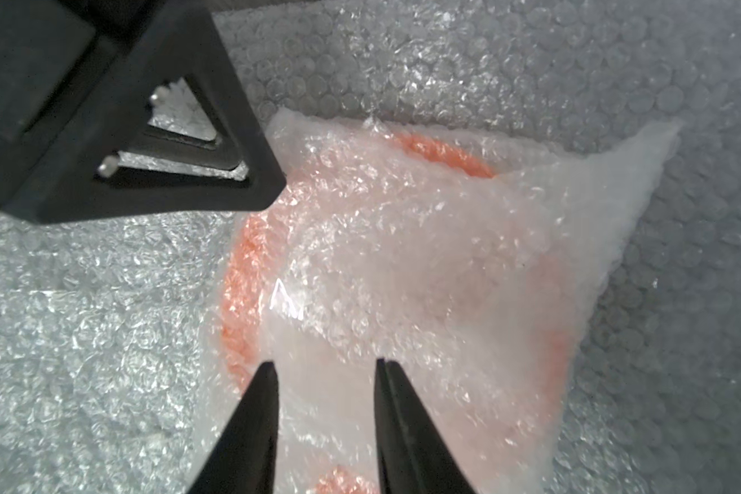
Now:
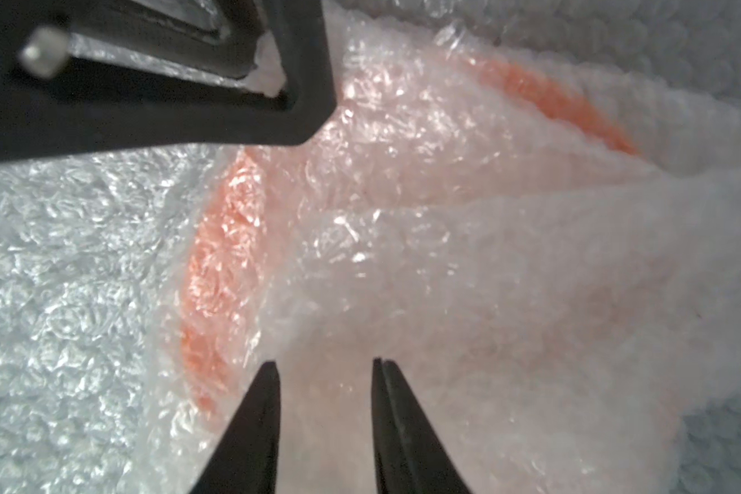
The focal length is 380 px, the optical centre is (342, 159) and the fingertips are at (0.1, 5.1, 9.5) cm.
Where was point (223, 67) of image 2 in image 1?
[218, 163]
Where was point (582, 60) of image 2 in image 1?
[455, 127]
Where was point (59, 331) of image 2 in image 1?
[141, 343]
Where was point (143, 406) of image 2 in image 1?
[197, 398]
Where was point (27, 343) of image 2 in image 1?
[121, 353]
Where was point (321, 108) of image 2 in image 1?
[273, 184]
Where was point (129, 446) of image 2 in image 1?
[188, 430]
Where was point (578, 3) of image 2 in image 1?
[459, 94]
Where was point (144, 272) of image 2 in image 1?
[196, 297]
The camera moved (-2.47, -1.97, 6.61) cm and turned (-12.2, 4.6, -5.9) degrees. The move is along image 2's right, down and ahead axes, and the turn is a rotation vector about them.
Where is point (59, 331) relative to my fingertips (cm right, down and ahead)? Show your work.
In image 1: (141, 343)
Lens distortion: small
Without the rotation = (141, 343) rotated by (12.2, -4.6, 5.9) degrees = (103, 235)
Shift in y = 235 - 331 = -96 px
Pixels from centre = 235 - 159 = 76 px
Depth = (focal length * move down - pixels from centre * move ahead) / shift = (380 * (-1.97) - 76 * 6.61) / (-96) = (-748.6 - 502.36) / (-96) = -1250.96 / (-96) = 13.0 cm
Right of the camera ≈ -9.7 cm
Down from the camera ≈ 5.5 cm
From the fingertips = (right, down, depth) - fingertips = (-9.7, 5.5, 13.0) - (0.1, 5.1, 9.5) = (-9.8, 0.4, 3.5) cm
Is that point where the fingertips would close? no
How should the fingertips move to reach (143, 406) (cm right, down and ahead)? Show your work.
In image 1: (197, 398)
Lens distortion: small
Without the rotation = (197, 398) rotated by (12.2, -4.6, 5.9) degrees = (159, 287)
Shift in y = 287 - 406 = -119 px
Pixels from centre = 287 - 159 = 128 px
Depth = (focal length * move down - pixels from centre * move ahead) / shift = (380 * (-1.97) - 128 * 6.61) / (-119) = (-748.6 - 846.08) / (-119) = -1594.68 / (-119) = 13.4 cm
Right of the camera ≈ -7.0 cm
Down from the camera ≈ 8.1 cm
From the fingertips = (right, down, depth) - fingertips = (-7.0, 8.1, 13.4) - (0.1, 5.1, 9.5) = (-7.1, 3.0, 3.9) cm
Is that point where the fingertips would close? no
